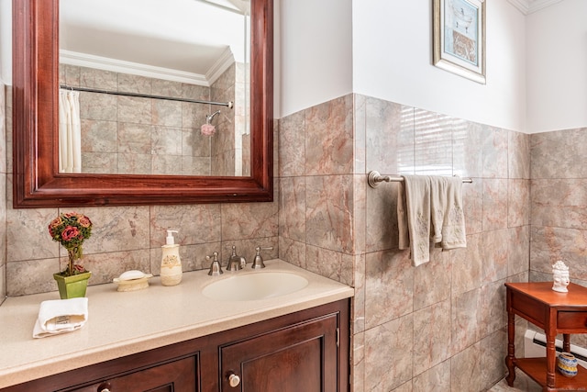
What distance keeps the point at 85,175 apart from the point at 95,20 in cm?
67

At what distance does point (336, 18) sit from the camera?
4.12 ft

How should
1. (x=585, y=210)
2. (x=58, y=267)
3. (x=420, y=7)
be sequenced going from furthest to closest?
1. (x=585, y=210)
2. (x=420, y=7)
3. (x=58, y=267)

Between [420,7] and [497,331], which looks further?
[497,331]

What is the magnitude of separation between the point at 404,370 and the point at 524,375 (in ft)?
4.16

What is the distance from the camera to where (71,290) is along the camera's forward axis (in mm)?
1018

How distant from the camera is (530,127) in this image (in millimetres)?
2092

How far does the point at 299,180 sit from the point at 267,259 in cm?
49

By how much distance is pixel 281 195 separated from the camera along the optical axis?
1644mm

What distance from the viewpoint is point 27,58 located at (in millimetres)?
1100

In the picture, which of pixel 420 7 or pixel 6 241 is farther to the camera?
pixel 420 7

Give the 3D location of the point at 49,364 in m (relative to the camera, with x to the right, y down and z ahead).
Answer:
(-0.57, 0.39, 0.68)

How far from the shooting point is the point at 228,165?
153 cm

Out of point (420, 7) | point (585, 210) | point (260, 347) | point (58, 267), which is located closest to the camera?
point (260, 347)

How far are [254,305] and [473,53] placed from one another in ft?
6.00

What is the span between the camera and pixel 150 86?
1367 millimetres

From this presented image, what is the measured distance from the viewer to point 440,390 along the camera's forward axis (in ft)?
4.96

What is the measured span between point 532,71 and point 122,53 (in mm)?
2580

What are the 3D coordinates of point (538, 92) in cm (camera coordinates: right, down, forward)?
(171, -72, 205)

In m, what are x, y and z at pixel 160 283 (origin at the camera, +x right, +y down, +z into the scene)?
(-0.57, 0.38, 1.26)

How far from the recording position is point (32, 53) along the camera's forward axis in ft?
3.63

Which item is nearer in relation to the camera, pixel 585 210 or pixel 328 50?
pixel 328 50

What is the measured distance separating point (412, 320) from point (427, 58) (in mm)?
1278
